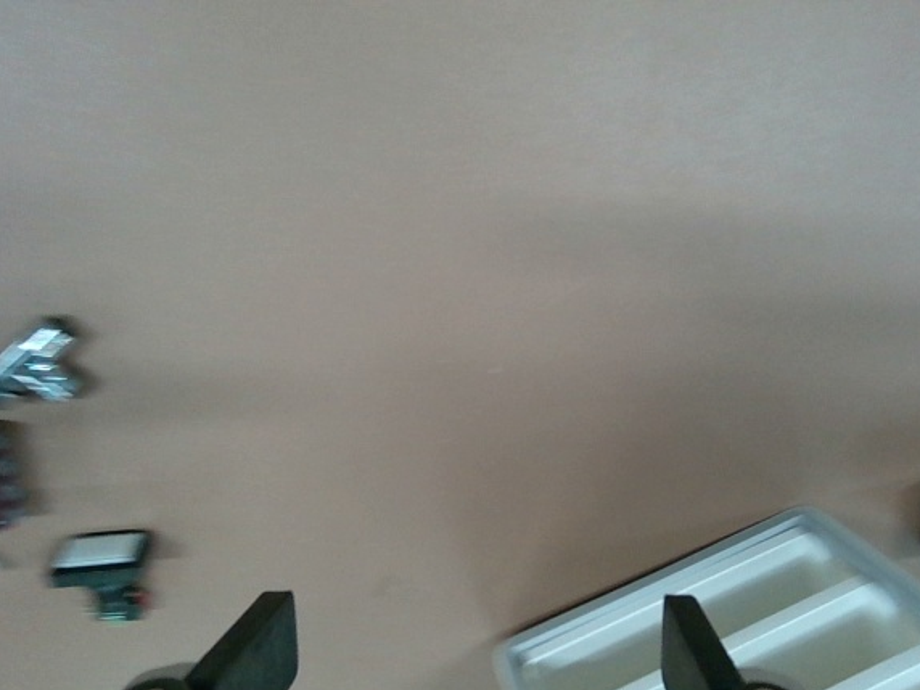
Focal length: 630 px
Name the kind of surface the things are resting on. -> a plain, smooth beige surface
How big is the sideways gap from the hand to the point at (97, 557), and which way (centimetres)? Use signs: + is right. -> -24.8
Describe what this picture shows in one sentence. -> A slightly blurry view from above shows two dark gripper fingers over a beige surface, with a pale compartmented tray at the lower right and a few small objects, including a shiny silvery one, along the left edge.
